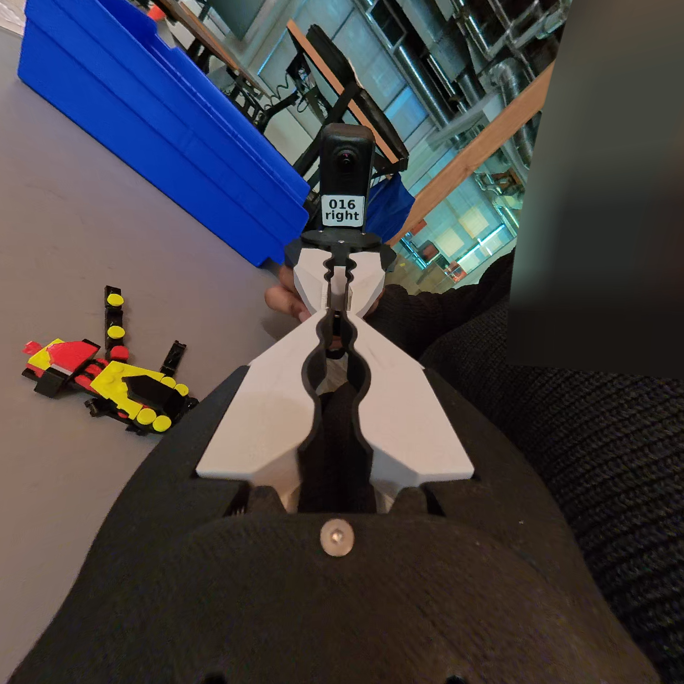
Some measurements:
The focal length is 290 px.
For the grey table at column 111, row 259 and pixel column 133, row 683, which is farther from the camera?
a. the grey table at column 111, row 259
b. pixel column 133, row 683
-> a. the grey table at column 111, row 259
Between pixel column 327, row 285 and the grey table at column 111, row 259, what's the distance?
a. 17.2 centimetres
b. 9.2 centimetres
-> a. 17.2 centimetres
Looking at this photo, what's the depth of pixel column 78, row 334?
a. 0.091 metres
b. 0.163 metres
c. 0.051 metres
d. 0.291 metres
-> b. 0.163 metres
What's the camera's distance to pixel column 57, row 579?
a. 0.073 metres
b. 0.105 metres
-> b. 0.105 metres
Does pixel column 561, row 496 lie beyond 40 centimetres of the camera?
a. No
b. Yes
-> a. No
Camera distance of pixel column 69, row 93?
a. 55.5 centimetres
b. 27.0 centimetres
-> b. 27.0 centimetres
